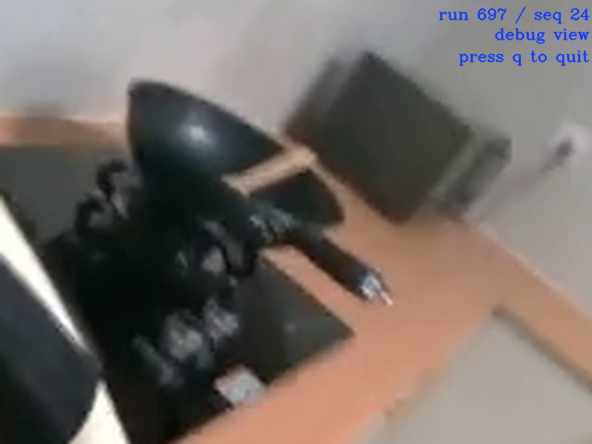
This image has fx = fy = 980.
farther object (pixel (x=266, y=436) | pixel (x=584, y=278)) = pixel (x=584, y=278)
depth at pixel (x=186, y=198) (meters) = 0.878
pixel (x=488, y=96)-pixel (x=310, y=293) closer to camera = pixel (x=310, y=293)
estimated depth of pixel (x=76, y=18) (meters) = 1.043
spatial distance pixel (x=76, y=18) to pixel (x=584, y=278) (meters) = 1.049
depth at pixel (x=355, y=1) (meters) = 1.497
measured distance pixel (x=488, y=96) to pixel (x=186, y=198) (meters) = 1.024
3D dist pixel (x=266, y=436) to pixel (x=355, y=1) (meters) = 0.862
